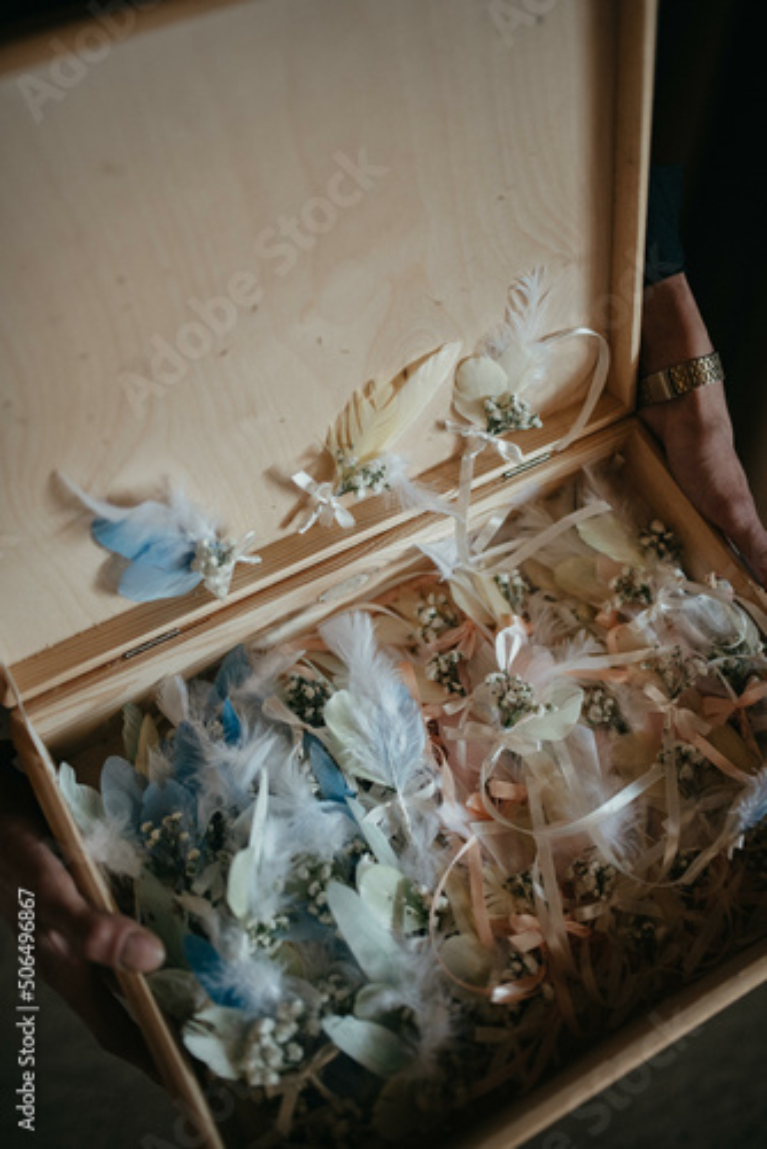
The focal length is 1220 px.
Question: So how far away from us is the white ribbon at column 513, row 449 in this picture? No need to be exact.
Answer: About 76cm

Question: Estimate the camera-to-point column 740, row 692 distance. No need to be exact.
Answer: About 73cm

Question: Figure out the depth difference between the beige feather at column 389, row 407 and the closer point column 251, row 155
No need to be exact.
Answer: About 12cm

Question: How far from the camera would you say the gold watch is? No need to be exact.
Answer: About 77cm

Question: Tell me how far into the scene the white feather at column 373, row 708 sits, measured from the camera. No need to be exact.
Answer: About 72cm

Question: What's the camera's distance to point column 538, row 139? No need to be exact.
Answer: About 65cm

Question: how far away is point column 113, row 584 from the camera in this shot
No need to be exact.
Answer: About 71cm

